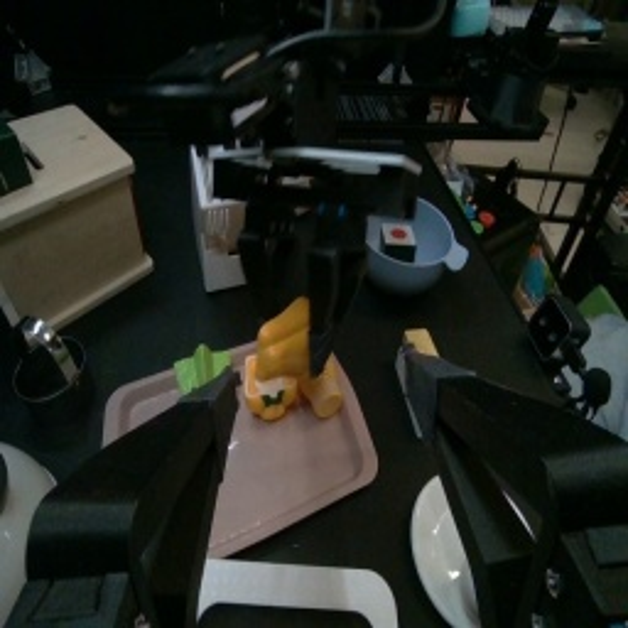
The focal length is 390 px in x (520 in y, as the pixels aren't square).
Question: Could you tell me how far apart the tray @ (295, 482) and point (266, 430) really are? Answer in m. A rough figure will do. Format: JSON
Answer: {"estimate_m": 0.05}

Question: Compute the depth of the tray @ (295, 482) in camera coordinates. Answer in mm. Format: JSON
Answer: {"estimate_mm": 321}

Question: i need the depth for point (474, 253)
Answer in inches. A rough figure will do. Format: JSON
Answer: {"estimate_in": 21}

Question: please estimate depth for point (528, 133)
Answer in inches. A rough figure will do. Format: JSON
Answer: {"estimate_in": 31}

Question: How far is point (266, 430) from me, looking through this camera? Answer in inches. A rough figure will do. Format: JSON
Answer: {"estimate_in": 14}

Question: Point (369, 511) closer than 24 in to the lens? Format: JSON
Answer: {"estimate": true}

